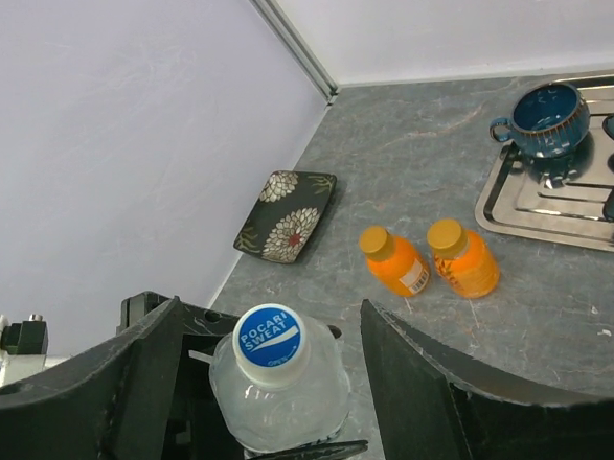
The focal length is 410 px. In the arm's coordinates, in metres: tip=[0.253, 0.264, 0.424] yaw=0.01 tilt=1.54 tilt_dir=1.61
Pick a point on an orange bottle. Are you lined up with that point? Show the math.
Orange bottle: pixel (396, 263)
Spot straight below the gripper: (300, 327)
Offset right in the image ≈ -0.053 m, after correcting for the viewing angle (in raw pixels, the point is right of the landing spot)
Offset up in the image ≈ 0.227 m
Image right, in the arm's axes = (cos(yaw), sin(yaw)) = (cos(0.01), sin(0.01)) = (1.000, 0.010)
Image up, in the arm's axes = (-sin(yaw), cos(yaw)) = (-0.010, 1.000)
Move = offset right × image right + offset up × image up = -0.053 × (1.000, 0.010) + 0.227 × (-0.010, 1.000) = (-0.055, 0.226) m
Target = tip + move = (0.253, 0.264) + (-0.055, 0.226) = (0.198, 0.490) m
Length of the move = √((-0.055)² + 0.226²) = 0.233 m
Lined up (within 0.02 m)? 0.233 ≥ 0.02, so no
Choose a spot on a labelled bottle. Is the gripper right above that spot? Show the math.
Labelled bottle: pixel (277, 376)
Spot straight below the gripper: (300, 327)
Offset right in the image ≈ -0.017 m
Offset up in the image ≈ -0.014 m
Image right, in the arm's axes = (cos(yaw), sin(yaw)) = (cos(0.01), sin(0.01)) = (1.000, 0.010)
Image up, in the arm's axes = (-sin(yaw), cos(yaw)) = (-0.010, 1.000)
Move = offset right × image right + offset up × image up = -0.017 × (1.000, 0.010) + (-0.014) × (-0.010, 1.000) = (-0.017, -0.014) m
Target = tip + move = (0.253, 0.264) + (-0.017, -0.014) = (0.236, 0.250) m
Length of the move = √((-0.017)² + (-0.014)²) = 0.022 m
Lined up (within 0.02 m)? 0.022 ≥ 0.02, so no
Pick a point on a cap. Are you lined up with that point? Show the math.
Cap: pixel (448, 237)
Spot straight below the gripper: (300, 327)
Offset right in the image ≈ 0.020 m
Offset up in the image ≈ 0.208 m
Image right, in the arm's axes = (cos(yaw), sin(yaw)) = (cos(0.01), sin(0.01)) = (1.000, 0.010)
Image up, in the arm's axes = (-sin(yaw), cos(yaw)) = (-0.010, 1.000)
Move = offset right × image right + offset up × image up = 0.020 × (1.000, 0.010) + 0.208 × (-0.010, 1.000) = (0.018, 0.208) m
Target = tip + move = (0.253, 0.264) + (0.018, 0.208) = (0.271, 0.472) m
Length of the move = √(0.018² + 0.208²) = 0.209 m
Lined up (within 0.02 m)? 0.209 ≥ 0.02, so no
